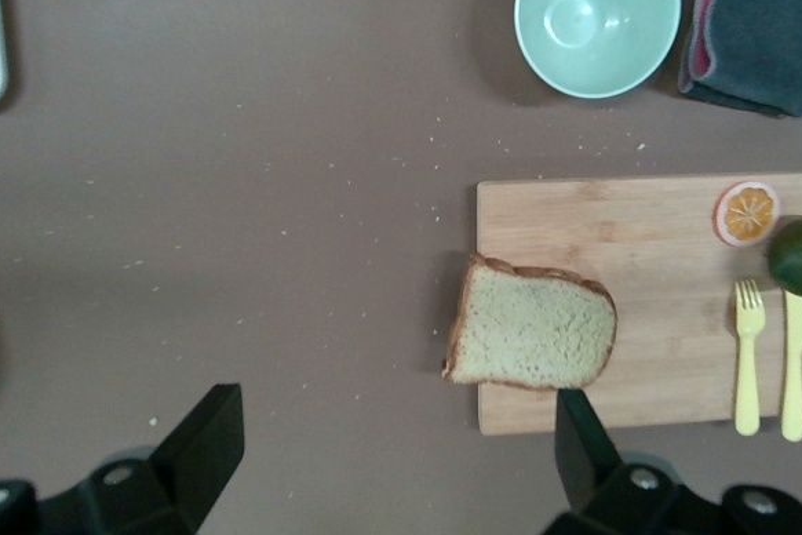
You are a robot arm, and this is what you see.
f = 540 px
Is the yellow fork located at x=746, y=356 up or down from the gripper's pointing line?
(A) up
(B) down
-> (B)
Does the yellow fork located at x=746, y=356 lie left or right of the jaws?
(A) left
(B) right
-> (B)
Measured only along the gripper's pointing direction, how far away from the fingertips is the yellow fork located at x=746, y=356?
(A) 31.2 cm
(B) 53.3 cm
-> (A)
